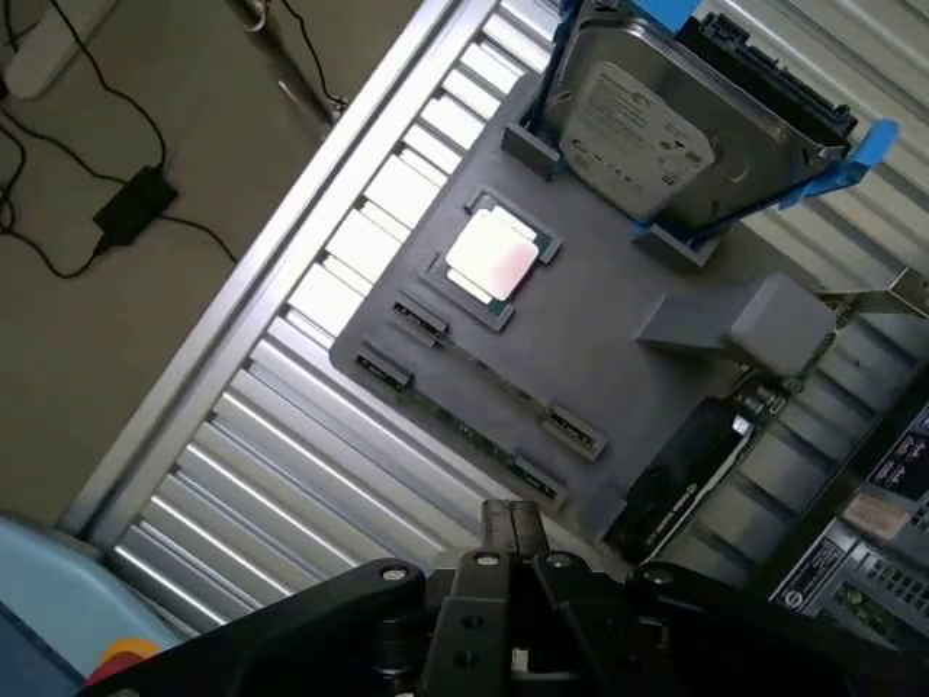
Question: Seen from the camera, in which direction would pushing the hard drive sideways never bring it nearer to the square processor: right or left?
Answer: right

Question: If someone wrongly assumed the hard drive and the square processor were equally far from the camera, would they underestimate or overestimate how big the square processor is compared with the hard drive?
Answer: underestimate

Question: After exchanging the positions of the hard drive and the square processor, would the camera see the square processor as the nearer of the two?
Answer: yes

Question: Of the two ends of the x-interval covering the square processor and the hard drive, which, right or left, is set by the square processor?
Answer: left

